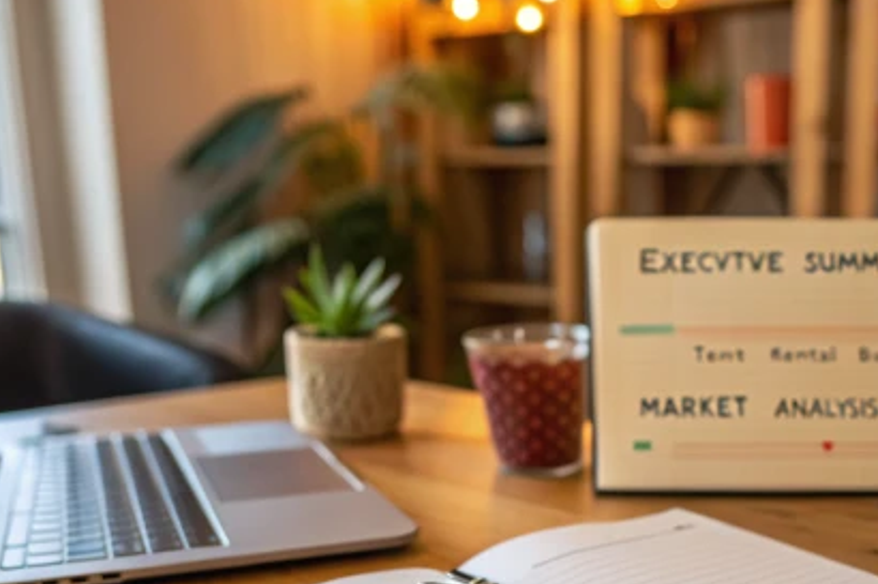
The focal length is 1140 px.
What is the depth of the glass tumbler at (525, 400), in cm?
97.2
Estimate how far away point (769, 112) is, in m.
2.729
